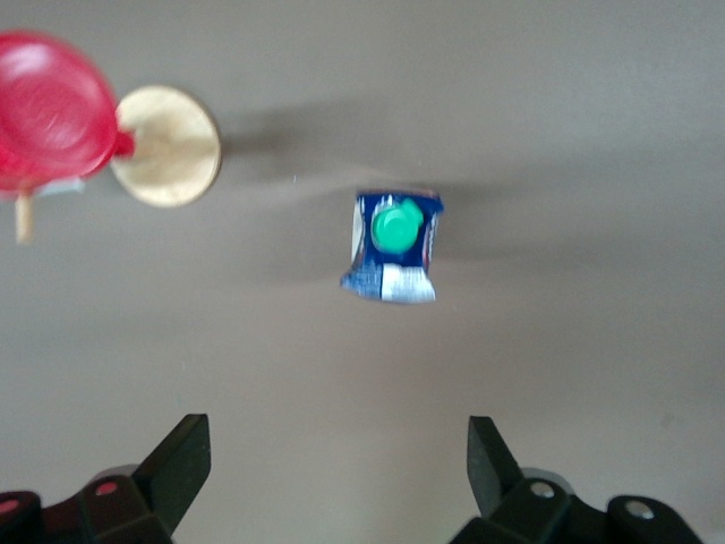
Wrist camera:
1. How far is pixel (228, 336) from me, looking through this camera? In centimetres, please. Just the number.
54.5
2. From this vantage point, how far off is pixel (412, 298)? In centimetres, please. Just the number.
31.6
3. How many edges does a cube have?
A cube has twelve edges.
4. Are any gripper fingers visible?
Yes, two black ones.
5. Depth estimate for the point seen at (393, 248), please. In centimetres, please. Just the number.
30.5
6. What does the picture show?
A gripper with black fingers faces a grey surface holding a blue packet with a green piece on top, a round pale wooden-looking disc and a shiny red object at the upper left.
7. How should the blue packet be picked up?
Grip it gently by its sides so the wrapper isn't crushed and the green piece on top doesn't fall off.
